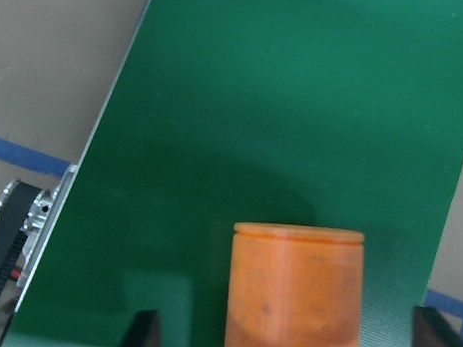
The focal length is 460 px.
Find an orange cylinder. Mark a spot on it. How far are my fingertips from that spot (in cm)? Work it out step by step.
Where the fingertips would meet: at (283, 324), depth: about 16.0 cm
Orange cylinder: at (296, 275), depth: about 14.9 cm
Forward = object depth - fingertip depth = 14.9 - 16.0 = -1.1 cm
Right of the fingertips: about 0.4 cm
Down from the fingertips: about -2.0 cm
Straight-line distance = sqrt(forward^2 + right^2 + down^2) = sqrt((-1.1)^2 + 0.4^2 + (-2.0)^2) = 2.3 cm
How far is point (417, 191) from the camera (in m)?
0.19
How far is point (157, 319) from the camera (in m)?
0.14
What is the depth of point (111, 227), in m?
0.17
